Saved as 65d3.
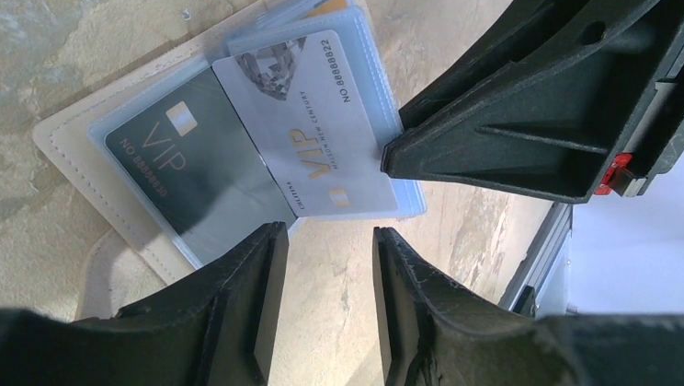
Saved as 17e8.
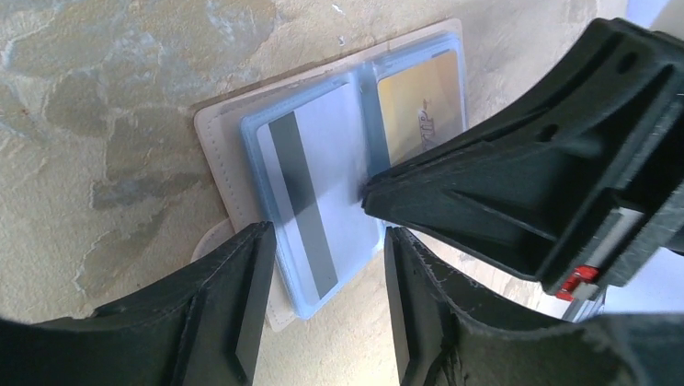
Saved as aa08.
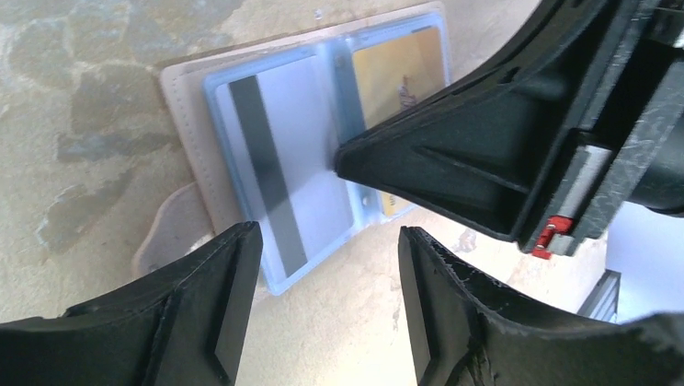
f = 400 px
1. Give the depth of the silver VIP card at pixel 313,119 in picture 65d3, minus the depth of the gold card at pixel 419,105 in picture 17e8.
-3.6 centimeters.
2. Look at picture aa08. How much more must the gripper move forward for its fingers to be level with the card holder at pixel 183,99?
3.3 centimeters.
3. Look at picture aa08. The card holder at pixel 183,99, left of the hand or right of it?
Left.
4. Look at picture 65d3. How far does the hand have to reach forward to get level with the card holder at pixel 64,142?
1.1 centimeters.
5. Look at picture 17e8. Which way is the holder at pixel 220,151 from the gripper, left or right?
Left.
